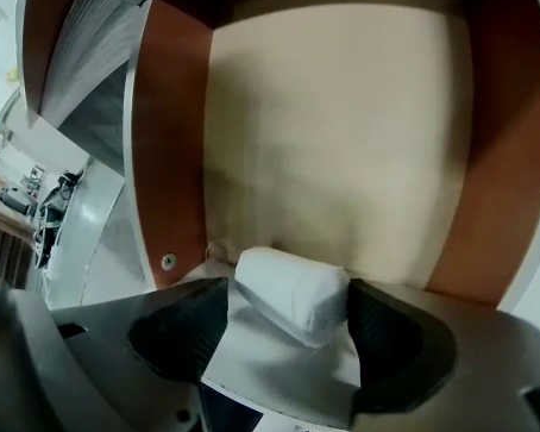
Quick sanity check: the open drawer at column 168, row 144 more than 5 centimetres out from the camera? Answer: Yep
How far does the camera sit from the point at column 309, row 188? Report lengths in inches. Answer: 3.9
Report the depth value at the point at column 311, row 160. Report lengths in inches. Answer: 3.6
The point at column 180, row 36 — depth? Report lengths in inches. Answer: 2.7
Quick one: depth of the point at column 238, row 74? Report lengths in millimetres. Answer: 90
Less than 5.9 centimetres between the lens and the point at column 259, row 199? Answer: Nope
